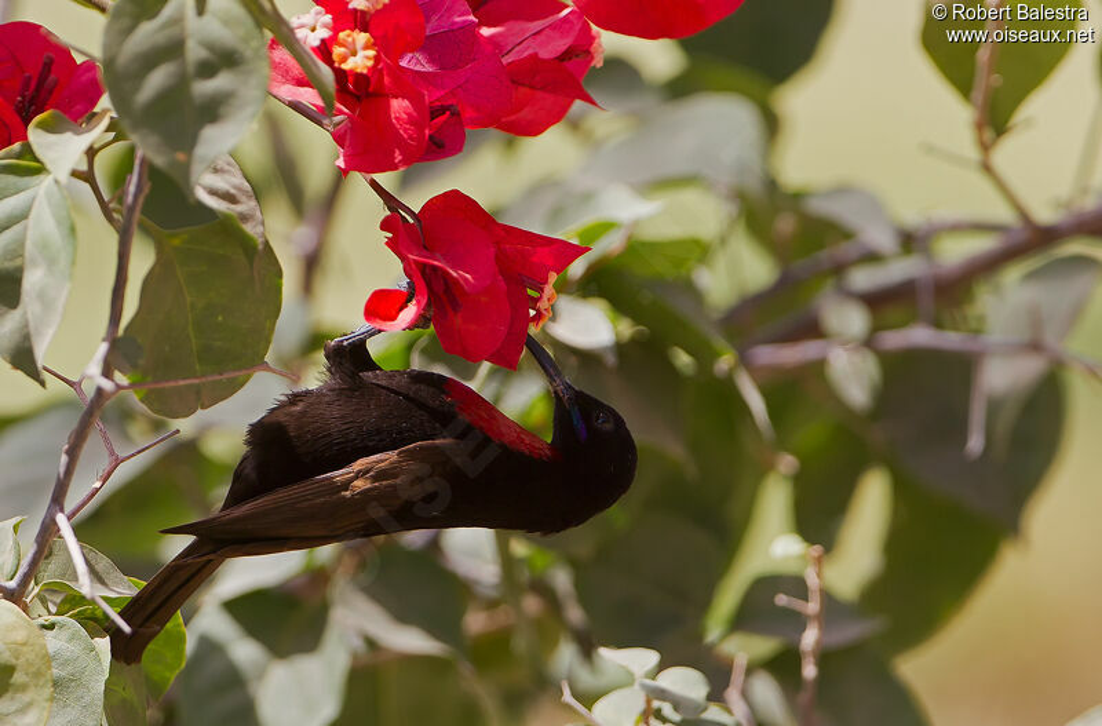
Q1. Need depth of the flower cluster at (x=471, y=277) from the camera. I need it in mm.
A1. 351

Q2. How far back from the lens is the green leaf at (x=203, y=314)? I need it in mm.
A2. 361

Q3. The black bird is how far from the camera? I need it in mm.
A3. 384

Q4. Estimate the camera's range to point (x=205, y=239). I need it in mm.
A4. 363

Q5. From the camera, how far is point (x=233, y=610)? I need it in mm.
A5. 560

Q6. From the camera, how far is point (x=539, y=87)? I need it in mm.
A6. 376

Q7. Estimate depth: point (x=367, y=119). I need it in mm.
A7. 344

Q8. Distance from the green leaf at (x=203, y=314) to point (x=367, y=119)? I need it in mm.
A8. 53

